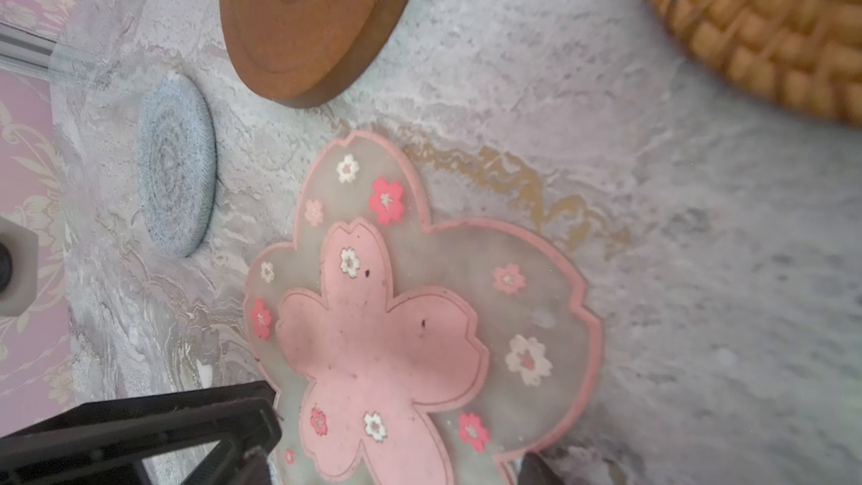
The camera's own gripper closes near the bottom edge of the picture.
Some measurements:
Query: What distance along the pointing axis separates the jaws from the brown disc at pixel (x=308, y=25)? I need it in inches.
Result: 3.6 inches.
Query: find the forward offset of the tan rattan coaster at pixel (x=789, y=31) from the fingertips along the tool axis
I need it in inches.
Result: 0.4 inches.
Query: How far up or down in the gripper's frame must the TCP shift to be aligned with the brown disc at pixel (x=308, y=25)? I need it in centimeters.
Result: 10.6 centimeters up.
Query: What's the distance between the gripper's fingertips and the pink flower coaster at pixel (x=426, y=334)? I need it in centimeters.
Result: 3.9 centimeters.
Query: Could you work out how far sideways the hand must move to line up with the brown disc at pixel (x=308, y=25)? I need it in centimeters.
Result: 2.8 centimeters left.
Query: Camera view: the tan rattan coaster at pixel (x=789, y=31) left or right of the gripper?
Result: Right.
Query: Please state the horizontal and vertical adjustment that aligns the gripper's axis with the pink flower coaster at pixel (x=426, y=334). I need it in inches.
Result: 0.5 inches right, 0.8 inches up.
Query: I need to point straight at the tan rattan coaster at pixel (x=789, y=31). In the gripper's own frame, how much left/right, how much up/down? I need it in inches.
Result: 2.7 inches right, 3.8 inches up.
